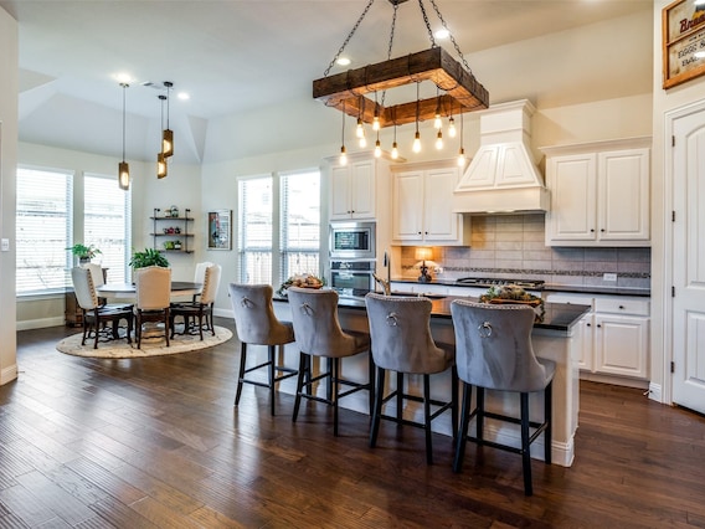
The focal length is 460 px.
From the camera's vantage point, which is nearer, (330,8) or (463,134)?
(330,8)

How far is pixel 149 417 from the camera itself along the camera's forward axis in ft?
11.6

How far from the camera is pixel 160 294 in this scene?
5.75 m

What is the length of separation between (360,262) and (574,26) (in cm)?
348

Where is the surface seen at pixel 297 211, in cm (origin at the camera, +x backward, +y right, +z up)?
(-761, -92, 88)

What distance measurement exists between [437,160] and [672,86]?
242cm

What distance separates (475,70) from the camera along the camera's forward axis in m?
5.31

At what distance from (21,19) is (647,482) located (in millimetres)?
6328

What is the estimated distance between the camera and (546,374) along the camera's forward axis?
2.62 metres

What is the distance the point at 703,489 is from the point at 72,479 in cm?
349

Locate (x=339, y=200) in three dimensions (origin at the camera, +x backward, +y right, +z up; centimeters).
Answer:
(-629, -18, 88)

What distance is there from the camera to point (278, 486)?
8.27 ft

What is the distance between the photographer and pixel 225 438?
3142mm

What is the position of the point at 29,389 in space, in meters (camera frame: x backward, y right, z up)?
(-4.13, -2.95, -1.14)

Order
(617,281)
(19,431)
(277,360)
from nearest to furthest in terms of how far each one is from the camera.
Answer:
1. (19,431)
2. (277,360)
3. (617,281)

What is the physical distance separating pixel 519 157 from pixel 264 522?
4335 millimetres

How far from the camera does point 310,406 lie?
3800mm

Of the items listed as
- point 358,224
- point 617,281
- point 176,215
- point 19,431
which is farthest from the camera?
point 176,215

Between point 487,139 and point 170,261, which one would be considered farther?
point 170,261

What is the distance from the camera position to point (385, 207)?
604 cm

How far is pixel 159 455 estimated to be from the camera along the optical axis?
2.88 m

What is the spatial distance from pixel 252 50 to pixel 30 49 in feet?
8.19

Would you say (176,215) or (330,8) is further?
(176,215)
